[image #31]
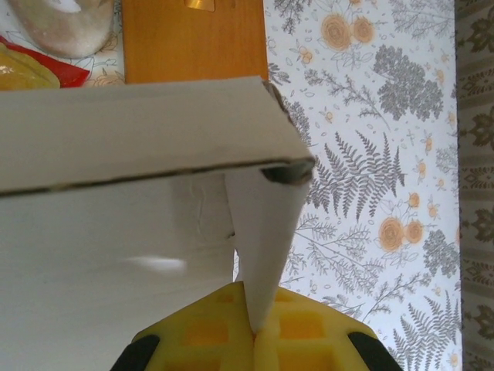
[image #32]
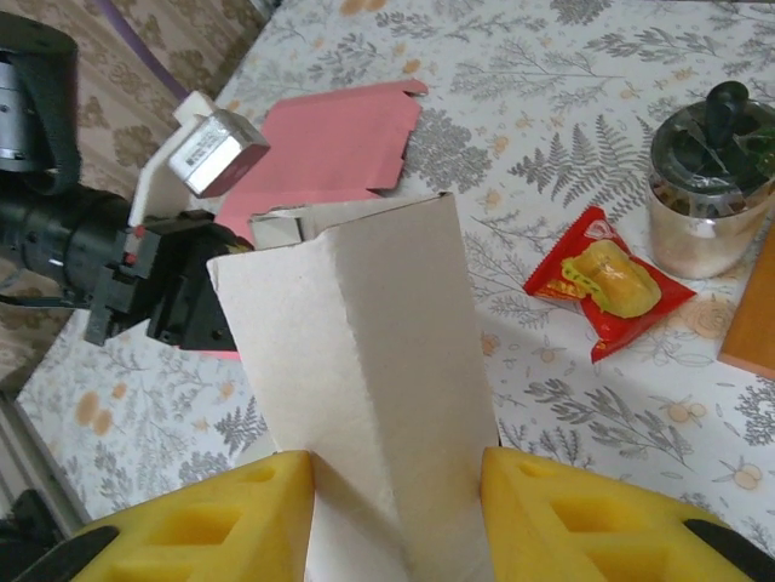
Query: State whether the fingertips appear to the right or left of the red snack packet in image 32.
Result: Left.
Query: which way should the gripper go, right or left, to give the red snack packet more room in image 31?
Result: Right.
